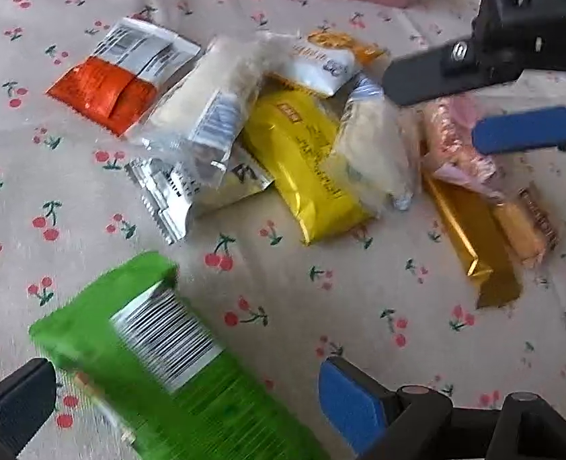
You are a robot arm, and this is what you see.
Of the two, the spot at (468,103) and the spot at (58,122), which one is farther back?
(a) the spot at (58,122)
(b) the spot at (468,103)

b

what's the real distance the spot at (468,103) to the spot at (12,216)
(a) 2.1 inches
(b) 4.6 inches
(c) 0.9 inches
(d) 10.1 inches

d

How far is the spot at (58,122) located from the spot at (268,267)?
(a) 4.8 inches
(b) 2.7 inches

a

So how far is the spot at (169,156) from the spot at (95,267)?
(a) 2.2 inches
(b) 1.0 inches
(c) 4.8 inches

a

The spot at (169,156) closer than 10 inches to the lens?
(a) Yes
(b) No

a

